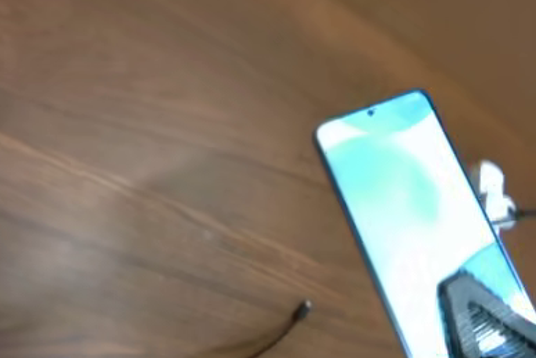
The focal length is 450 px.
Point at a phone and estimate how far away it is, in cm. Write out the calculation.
Location: (427, 237)
Endpoints: (366, 261), (479, 205)
Apparent span = sqrt((479 - 366)^2 + (261 - 205)^2) = 126 px
Real span: about 7.3 cm
Depth = focal length * real span / apparent span = 450 * 7.3 / 126 = 26.1 cm
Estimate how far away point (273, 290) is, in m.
0.558
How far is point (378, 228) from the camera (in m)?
0.255
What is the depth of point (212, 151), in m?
0.534
